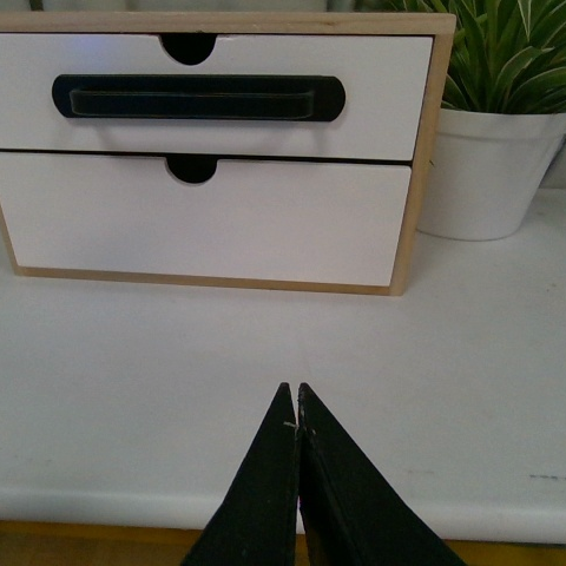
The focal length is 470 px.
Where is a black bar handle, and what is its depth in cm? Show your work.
Position in the image: (155, 97)
Edge pixels: (53, 98), (344, 98)
Size in the image = 344 - 53 = 291 px
True size: about 20.4 cm
Distance from the camera = focal length * true size / size in the image = 470 * 20.4 / 291 = 32.9 cm
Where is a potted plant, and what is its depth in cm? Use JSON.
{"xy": [487, 176], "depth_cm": 44.7}
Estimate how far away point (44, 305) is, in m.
0.395
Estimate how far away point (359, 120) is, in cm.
32.4
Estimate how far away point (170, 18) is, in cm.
30.4
